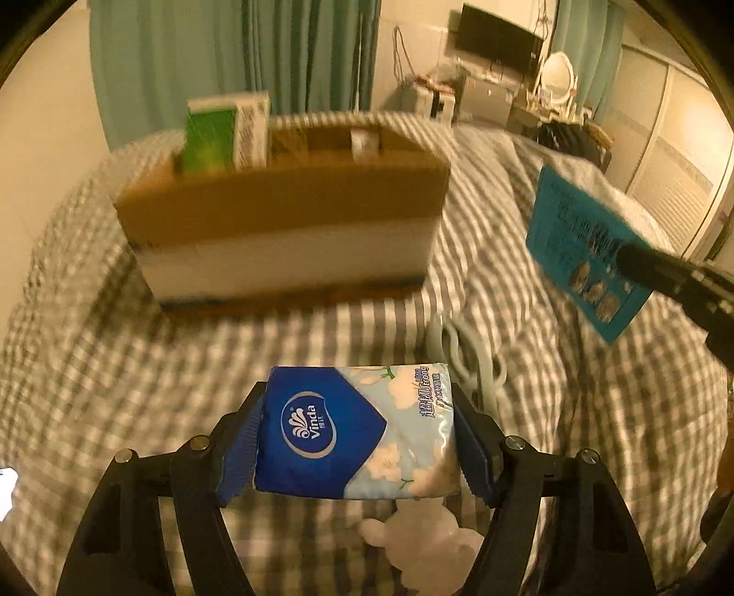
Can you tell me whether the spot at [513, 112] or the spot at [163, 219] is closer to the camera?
the spot at [163, 219]
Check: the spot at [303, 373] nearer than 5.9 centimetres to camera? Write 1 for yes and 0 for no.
0
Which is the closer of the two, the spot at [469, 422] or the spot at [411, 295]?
the spot at [469, 422]
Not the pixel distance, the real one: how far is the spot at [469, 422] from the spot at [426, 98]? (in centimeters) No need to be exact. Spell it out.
one hundred eighty-seven centimetres
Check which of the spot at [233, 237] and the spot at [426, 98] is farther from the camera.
the spot at [426, 98]
